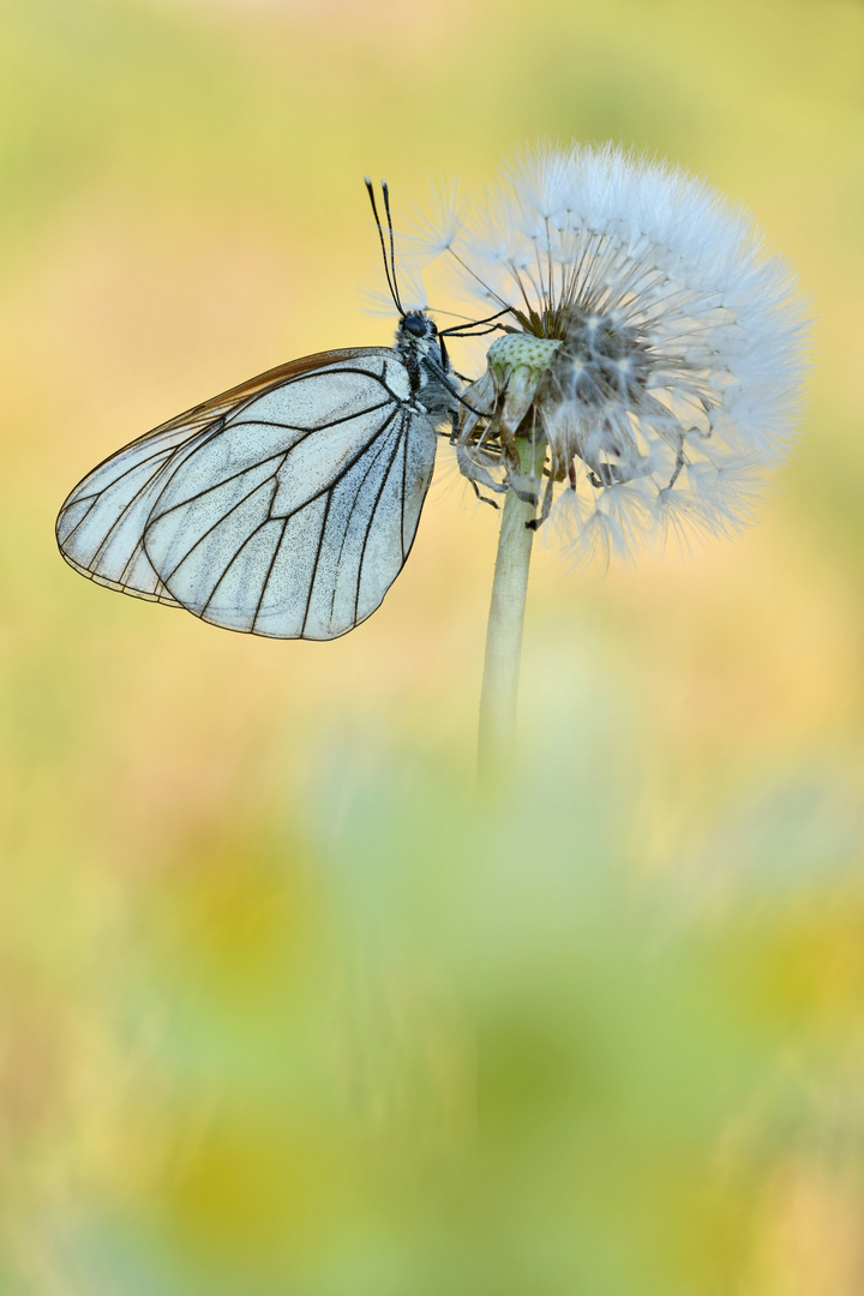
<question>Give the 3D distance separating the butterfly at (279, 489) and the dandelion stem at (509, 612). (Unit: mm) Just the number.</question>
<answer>40</answer>
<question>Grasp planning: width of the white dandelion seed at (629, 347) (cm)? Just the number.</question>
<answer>3.3</answer>
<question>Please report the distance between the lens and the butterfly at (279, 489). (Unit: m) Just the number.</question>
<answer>0.141</answer>
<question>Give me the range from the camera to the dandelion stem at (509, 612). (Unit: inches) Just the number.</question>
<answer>4.3</answer>
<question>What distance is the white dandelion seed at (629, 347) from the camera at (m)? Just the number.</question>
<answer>0.120</answer>
